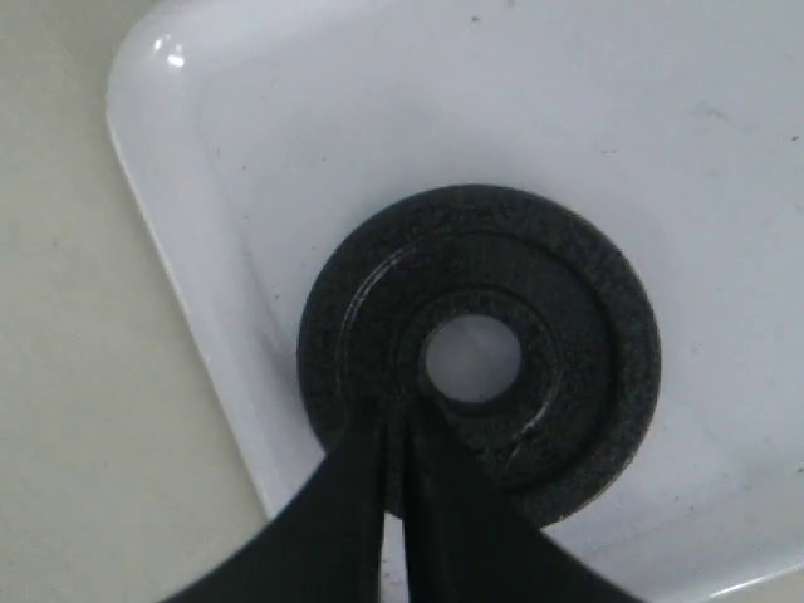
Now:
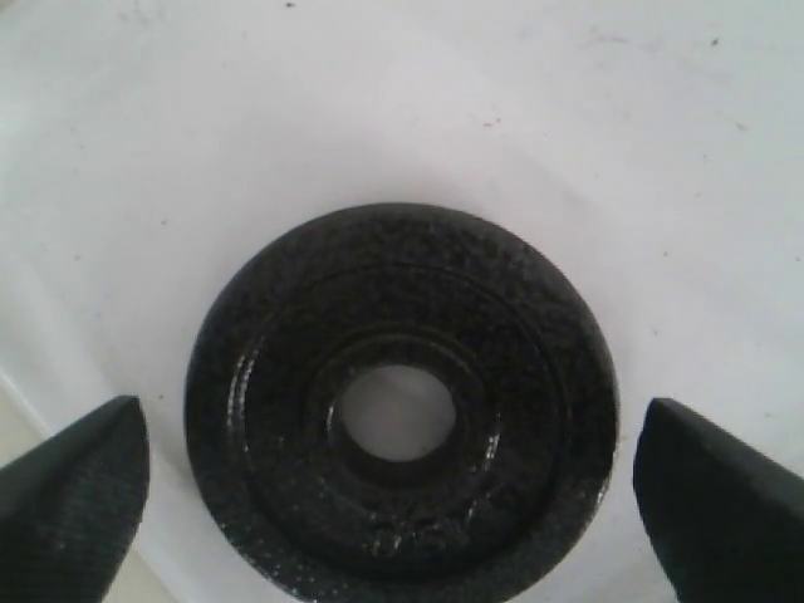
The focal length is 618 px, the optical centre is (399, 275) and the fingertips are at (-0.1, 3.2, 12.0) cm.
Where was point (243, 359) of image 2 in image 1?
[368, 279]
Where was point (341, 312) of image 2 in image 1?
[454, 263]
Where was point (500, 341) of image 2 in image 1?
[576, 321]
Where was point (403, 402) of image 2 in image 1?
[473, 354]
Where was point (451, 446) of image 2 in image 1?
[511, 395]
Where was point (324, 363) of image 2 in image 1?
[431, 300]
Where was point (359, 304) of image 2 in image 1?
[472, 261]
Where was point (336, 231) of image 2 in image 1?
[472, 199]
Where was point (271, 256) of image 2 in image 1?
[416, 205]
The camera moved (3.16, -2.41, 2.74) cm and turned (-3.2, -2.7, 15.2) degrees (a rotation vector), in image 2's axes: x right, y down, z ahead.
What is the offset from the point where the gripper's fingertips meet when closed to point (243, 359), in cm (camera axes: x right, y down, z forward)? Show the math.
In image 1: (368, 279)
Lens distortion: small
Without the rotation = (368, 279) rotated by (3.2, 2.7, -15.2) degrees = (394, 249)
Parallax in x = 394 - 243 = 151 px
Pixels from centre = 394 - 399 = -5 px
Depth = (focal length * move right - pixels from centre * move ahead) / parallax = (618 * 3.16 - (-5) * 2.74) / 151 = (1952.88 - (-13.7)) / 151 = 1966.58 / 151 = 13.0 cm
Right of the camera = (x - centre x) * depth / focal length = (243 - 399) * 13.0 / 618 = -3.3 cm
Down from the camera = (y - centre y) * depth / focal length = (359 - 275) * 13.0 / 618 = 1.8 cm
From the fingertips = (right, down, depth) - fingertips = (-3.3, 1.8, 13.0) - (-0.1, 3.2, 12.0) = (-3.2, -1.4, 1.0) cm
Is that point where the fingertips would close? maybe
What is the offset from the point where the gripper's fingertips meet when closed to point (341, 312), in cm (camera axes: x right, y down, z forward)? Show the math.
In image 1: (454, 263)
Lens distortion: small
Without the rotation = (454, 263) rotated by (3.2, 2.7, -15.2) degrees = (474, 211)
Parallax in x = 474 - 341 = 133 px
Pixels from centre = 474 - 399 = 75 px
Depth = (focal length * move right - pixels from centre * move ahead) / parallax = (618 * 3.16 - 75 * 2.74) / 133 = (1952.88 - 205.5) / 133 = 1747.38 / 133 = 13.1 cm
Right of the camera = (x - centre x) * depth / focal length = (341 - 399) * 13.1 / 618 = -1.2 cm
Down from the camera = (y - centre y) * depth / focal length = (312 - 275) * 13.1 / 618 = 0.8 cm
From the fingertips = (right, down, depth) - fingertips = (-1.2, 0.8, 13.1) - (-0.1, 3.2, 12.0) = (-1.1, -2.4, 1.1) cm
Is that point where the fingertips would close? no
